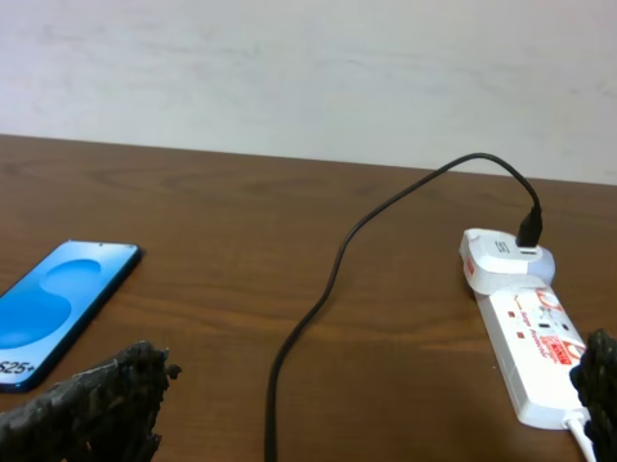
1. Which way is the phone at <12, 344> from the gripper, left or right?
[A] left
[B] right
[A] left
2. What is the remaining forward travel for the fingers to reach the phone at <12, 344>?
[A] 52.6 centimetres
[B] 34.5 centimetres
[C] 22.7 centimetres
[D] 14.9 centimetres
[D] 14.9 centimetres
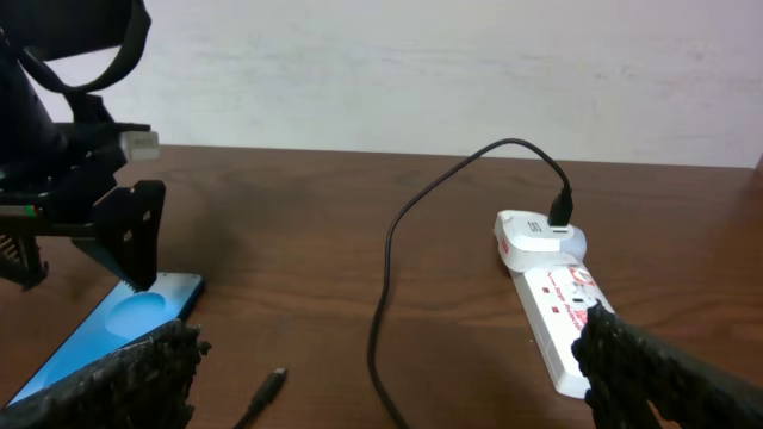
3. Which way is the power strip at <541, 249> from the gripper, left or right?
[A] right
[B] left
[A] right
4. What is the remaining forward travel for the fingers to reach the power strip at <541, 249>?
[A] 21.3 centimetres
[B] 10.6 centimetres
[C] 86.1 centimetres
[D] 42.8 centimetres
[A] 21.3 centimetres
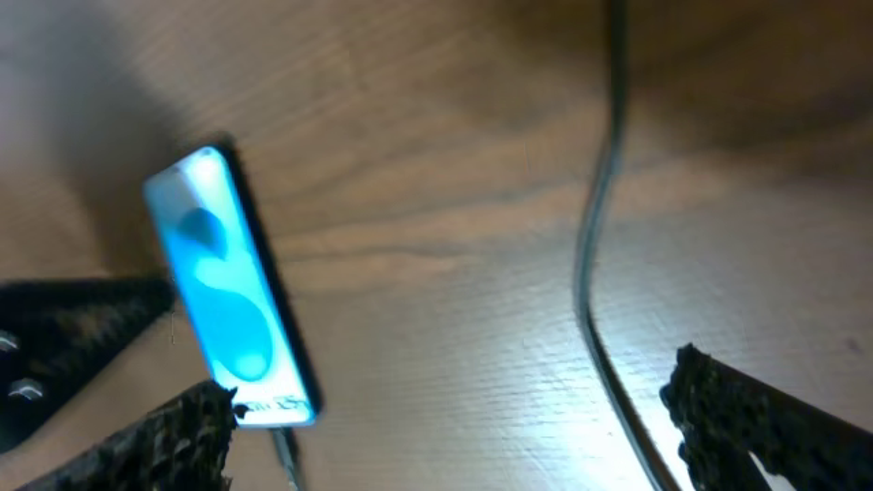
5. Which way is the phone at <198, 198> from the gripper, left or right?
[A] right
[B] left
[B] left
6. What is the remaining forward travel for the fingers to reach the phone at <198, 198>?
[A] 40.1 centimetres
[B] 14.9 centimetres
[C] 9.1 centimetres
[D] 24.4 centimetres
[B] 14.9 centimetres
